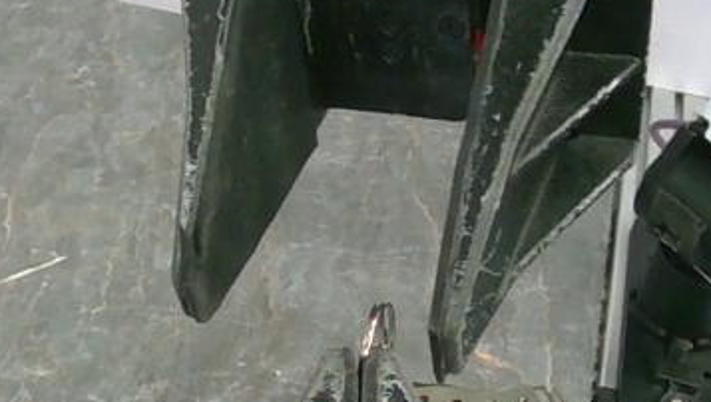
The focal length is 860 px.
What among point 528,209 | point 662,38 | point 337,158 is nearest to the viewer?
point 528,209

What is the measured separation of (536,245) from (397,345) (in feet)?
1.289

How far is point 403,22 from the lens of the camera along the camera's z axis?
0.201m

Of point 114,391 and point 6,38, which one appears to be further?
point 6,38

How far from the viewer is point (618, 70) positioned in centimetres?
18.0

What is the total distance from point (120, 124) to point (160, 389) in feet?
0.916

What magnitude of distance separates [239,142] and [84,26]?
715 millimetres

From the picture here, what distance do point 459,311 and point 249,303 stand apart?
0.441m

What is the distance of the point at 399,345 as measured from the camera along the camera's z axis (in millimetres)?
558

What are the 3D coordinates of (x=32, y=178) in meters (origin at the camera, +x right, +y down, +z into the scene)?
(-0.246, -0.017, 0.662)

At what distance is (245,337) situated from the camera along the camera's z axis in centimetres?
55.5

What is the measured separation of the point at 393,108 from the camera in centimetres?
21.8

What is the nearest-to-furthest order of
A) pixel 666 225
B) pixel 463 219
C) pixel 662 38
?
pixel 463 219 < pixel 666 225 < pixel 662 38

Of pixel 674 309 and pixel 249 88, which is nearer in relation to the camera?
pixel 249 88

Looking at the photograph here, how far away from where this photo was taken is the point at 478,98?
152mm

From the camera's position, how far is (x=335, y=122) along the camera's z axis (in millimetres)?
747

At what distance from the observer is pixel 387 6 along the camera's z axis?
0.200m

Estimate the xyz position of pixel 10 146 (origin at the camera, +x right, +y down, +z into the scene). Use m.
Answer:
(-0.272, -0.043, 0.689)

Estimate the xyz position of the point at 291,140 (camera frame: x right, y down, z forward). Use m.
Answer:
(-0.015, -0.014, 0.203)

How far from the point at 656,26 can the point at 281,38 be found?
0.673m

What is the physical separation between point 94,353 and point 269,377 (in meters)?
0.111

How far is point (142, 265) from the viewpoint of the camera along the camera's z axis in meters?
0.597

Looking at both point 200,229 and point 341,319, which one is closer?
point 200,229
